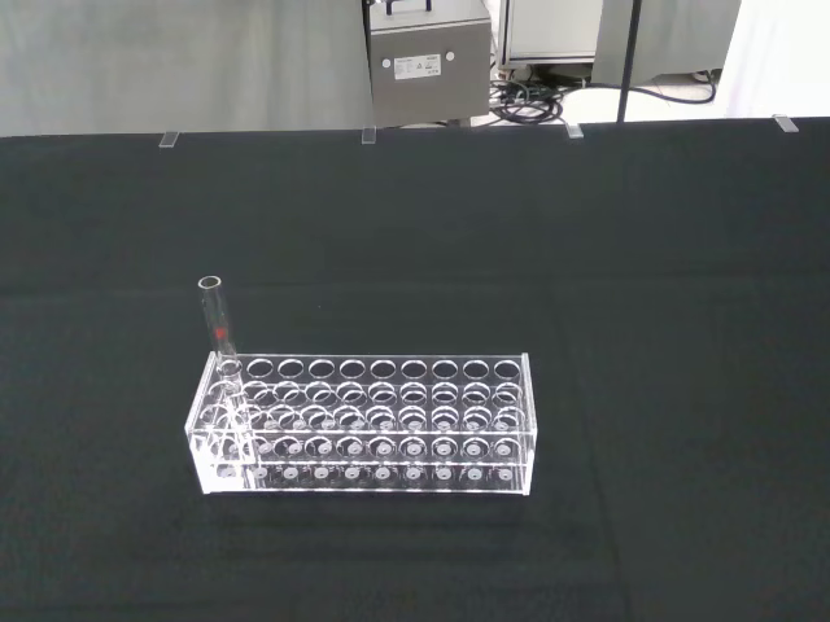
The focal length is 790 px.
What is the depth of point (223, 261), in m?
0.84
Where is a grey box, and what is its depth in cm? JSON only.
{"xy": [427, 57], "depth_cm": 219.8}
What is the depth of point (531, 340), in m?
0.75
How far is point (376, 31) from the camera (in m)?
2.11
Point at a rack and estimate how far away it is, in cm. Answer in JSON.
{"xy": [363, 428], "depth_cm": 62.6}
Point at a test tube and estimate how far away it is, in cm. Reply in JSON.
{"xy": [217, 322], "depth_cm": 59.2}
